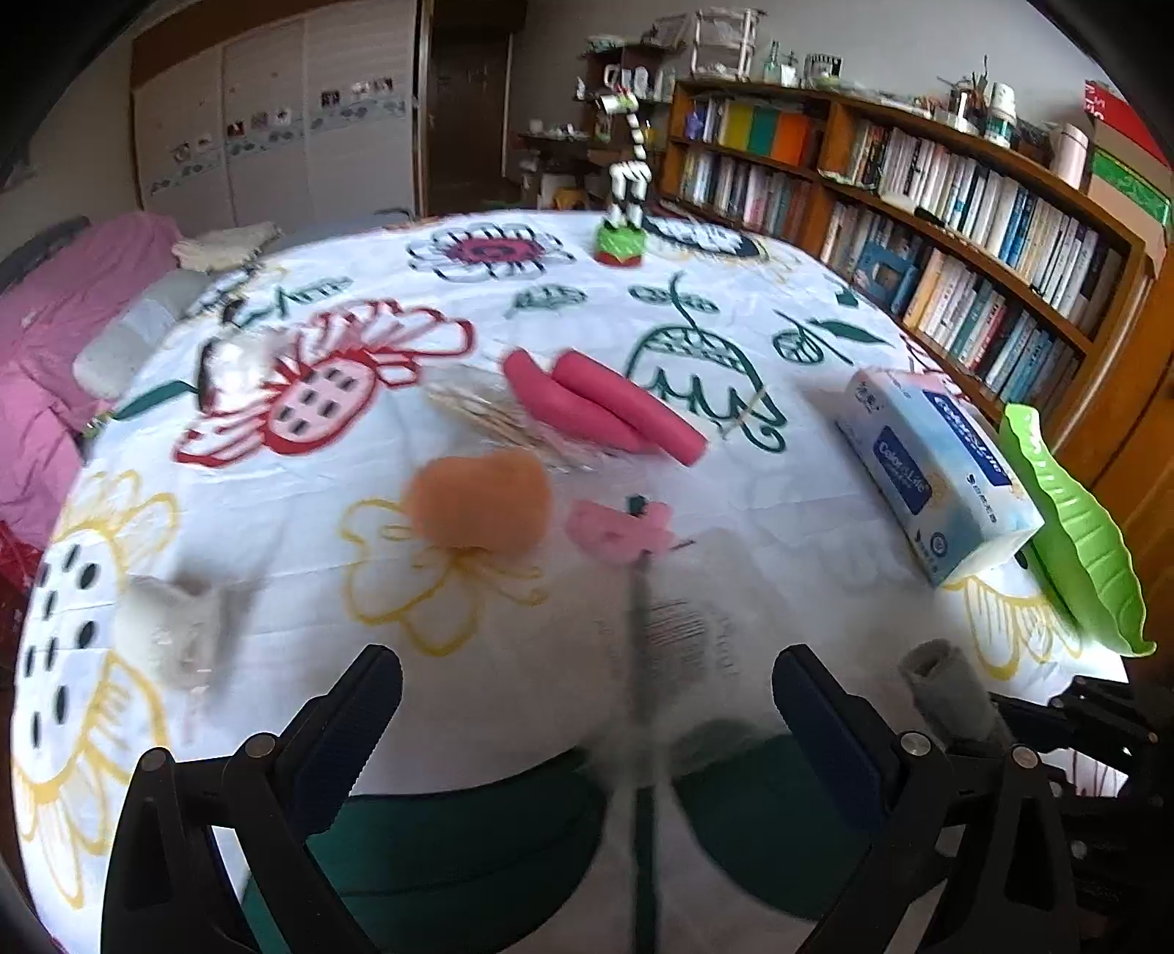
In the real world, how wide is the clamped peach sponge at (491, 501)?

33 mm

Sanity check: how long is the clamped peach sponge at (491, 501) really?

54 mm

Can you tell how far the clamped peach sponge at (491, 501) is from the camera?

151 mm

